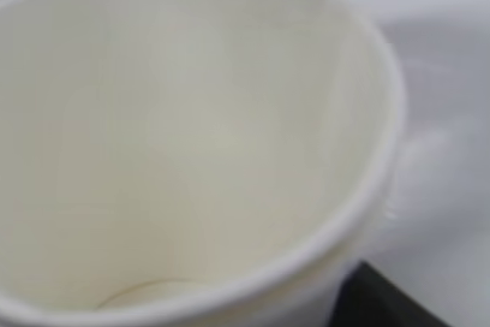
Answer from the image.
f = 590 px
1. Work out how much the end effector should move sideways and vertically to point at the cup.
That's 6 millimetres to the left and 17 millimetres up.
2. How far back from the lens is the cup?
Somewhere near 130 millimetres.
